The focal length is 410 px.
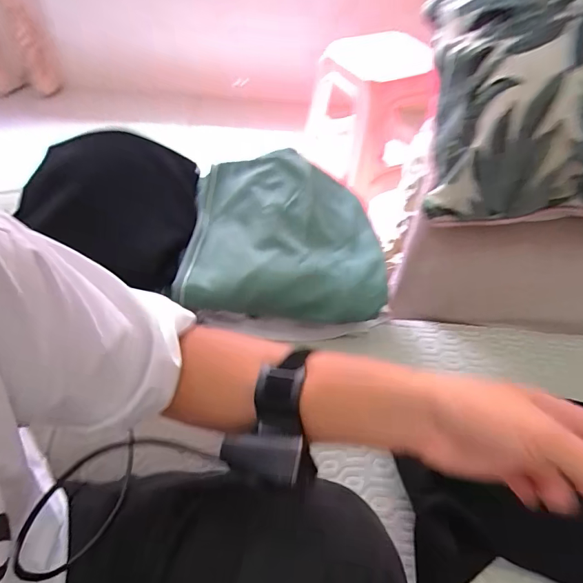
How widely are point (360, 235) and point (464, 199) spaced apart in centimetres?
15.5

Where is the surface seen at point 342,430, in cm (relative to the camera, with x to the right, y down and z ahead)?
(3.6, 9.7, 28.2)

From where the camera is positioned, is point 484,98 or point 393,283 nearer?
point 484,98

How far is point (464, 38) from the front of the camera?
563 millimetres

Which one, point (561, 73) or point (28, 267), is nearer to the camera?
point (28, 267)

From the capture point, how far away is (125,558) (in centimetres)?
35.5

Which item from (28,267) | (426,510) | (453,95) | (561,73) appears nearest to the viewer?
(28,267)

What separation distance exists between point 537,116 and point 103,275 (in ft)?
1.661

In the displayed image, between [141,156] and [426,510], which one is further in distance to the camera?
[141,156]

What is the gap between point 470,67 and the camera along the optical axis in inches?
20.94

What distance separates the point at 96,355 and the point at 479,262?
55.7 cm

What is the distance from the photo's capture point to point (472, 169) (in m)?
0.525

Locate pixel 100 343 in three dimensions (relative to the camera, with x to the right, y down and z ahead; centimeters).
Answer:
(-13.6, 3.7, 28.7)

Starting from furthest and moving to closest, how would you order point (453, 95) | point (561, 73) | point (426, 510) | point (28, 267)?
1. point (453, 95)
2. point (561, 73)
3. point (426, 510)
4. point (28, 267)

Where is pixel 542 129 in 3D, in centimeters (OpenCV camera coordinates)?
(29.6, -19.1, 47.8)

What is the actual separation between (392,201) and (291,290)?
2.977 ft

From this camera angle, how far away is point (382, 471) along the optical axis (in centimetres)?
50.5

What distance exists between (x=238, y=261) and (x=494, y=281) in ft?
1.334

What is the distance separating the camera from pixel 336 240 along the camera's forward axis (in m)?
0.615

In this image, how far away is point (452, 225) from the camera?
1.931ft

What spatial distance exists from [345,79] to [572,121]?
3.324ft

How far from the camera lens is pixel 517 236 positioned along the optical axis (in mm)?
587

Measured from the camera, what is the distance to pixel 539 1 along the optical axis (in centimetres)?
49.6
